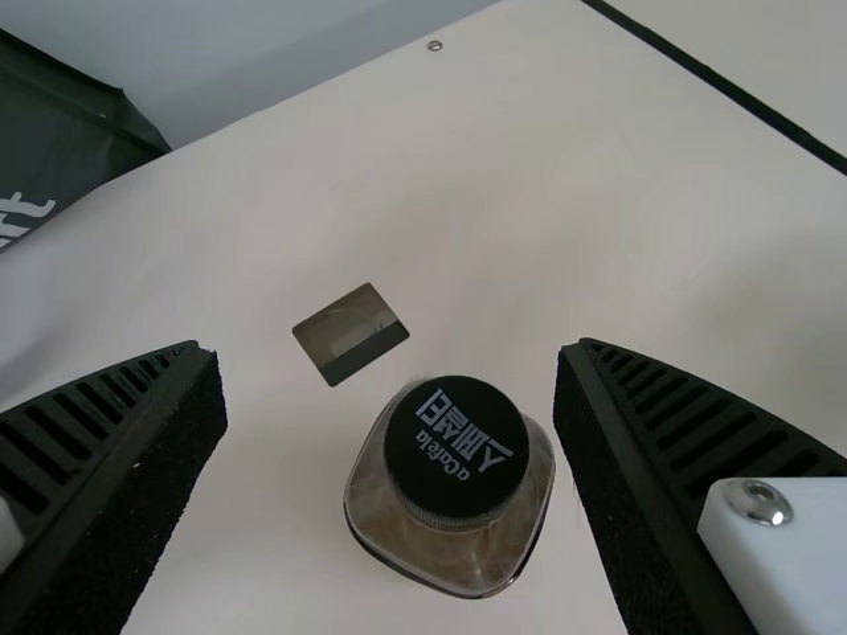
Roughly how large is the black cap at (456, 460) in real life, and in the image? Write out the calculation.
True size ~ 4.0 cm
Opposite edges: (456, 376), (456, 528)
Size in the image = 528 - 376 = 152 px
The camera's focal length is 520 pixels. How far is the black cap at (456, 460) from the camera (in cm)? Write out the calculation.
Depth = focal length * true size / size in the image = 520 * 4.0 / 152 = 13.7 cm
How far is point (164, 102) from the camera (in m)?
0.582
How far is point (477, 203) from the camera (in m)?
0.390
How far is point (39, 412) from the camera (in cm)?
8.7
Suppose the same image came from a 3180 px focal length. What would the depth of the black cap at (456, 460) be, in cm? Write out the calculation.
Depth = focal length * true size / size in the image = 3180 * 4.0 / 152 = 83.7 cm
